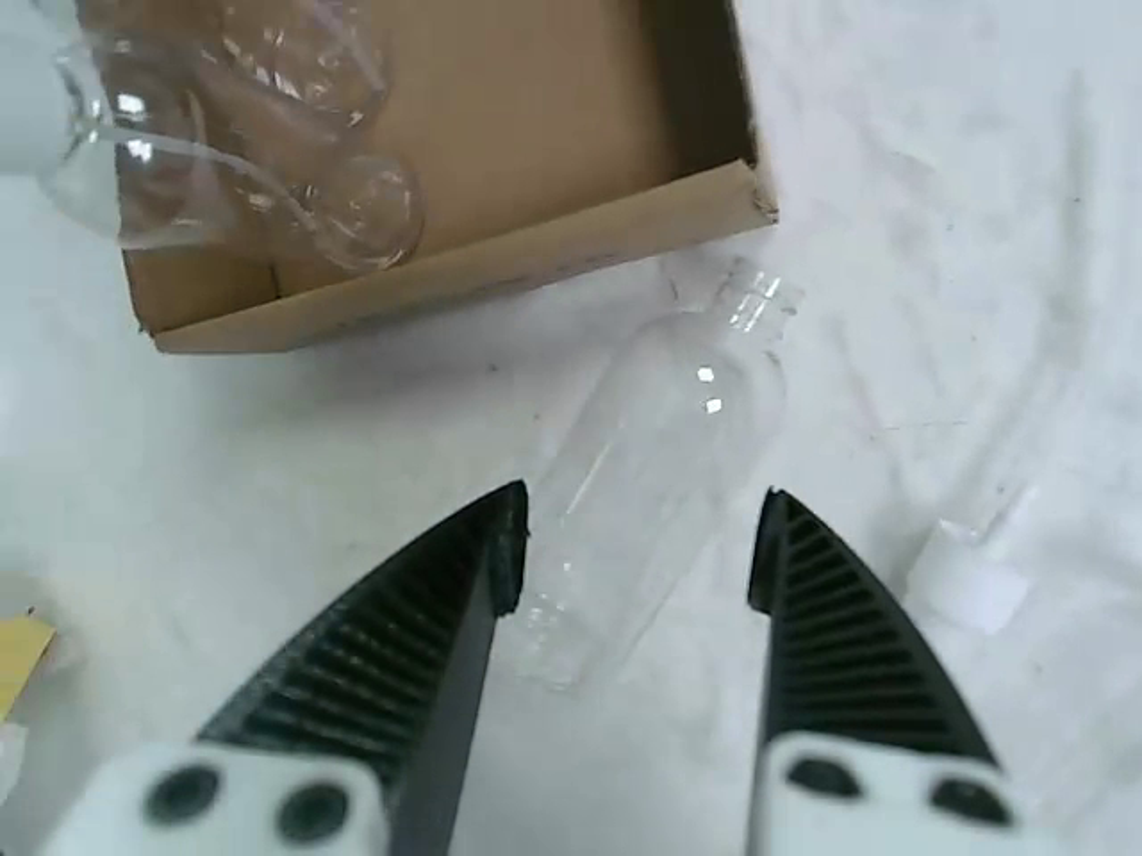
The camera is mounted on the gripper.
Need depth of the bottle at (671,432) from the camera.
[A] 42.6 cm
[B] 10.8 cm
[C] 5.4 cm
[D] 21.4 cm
D
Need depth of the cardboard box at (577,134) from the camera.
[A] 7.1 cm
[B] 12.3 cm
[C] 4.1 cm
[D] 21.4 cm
D
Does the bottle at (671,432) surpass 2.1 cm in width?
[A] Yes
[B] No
A
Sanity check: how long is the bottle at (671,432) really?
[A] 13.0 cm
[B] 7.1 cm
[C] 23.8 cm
A
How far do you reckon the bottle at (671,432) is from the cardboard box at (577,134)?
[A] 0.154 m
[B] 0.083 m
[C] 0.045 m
B
